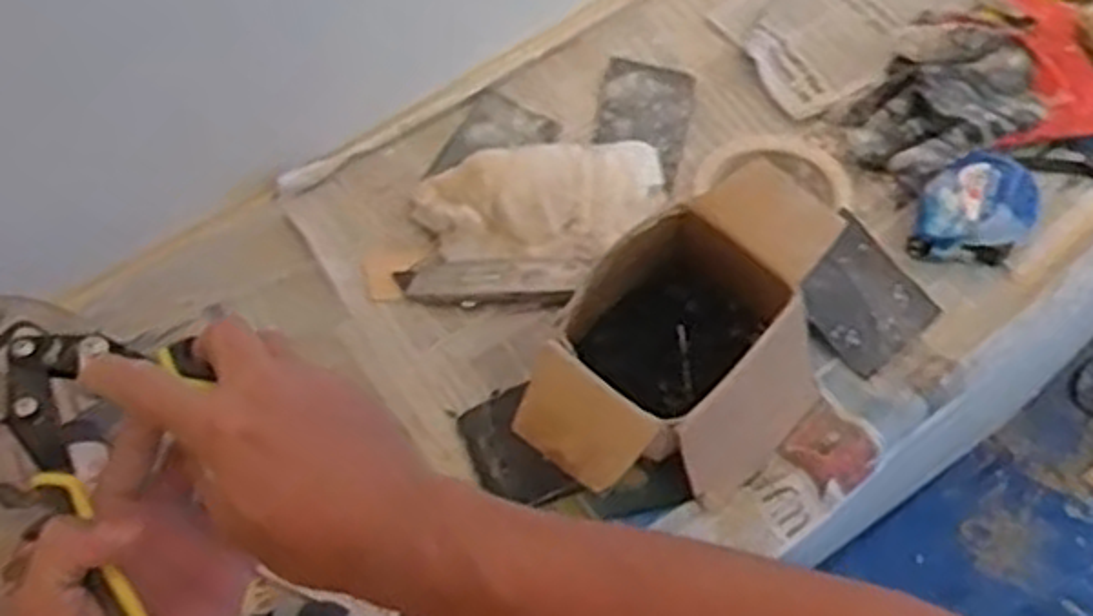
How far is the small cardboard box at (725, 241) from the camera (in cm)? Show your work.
Endpoints: (815, 197), (584, 487)
Real span ≈ 23.4 cm
Span in pixels = sqrt((815 - 584)^2 + (487 - 197)^2) = 371 px
Focal length ≈ 1100 px
Distance from the camera = focal length * real span / span in pixels = 1100 * 23.4 / 371 = 69.4 cm
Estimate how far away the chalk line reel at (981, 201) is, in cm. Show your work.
Endpoints: (917, 207), (1040, 207)
Real span ≈ 8.6 cm
Span in pixels = 1040 - 917 = 123 px
Distance from the camera = focal length * real span / span in pixels = 1100 * 8.6 / 123 = 76.9 cm
